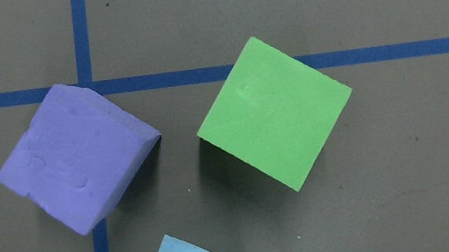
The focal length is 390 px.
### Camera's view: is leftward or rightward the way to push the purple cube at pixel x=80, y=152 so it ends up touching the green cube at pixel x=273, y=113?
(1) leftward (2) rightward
(2) rightward

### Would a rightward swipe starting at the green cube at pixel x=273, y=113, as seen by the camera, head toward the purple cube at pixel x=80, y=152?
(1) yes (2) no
(2) no

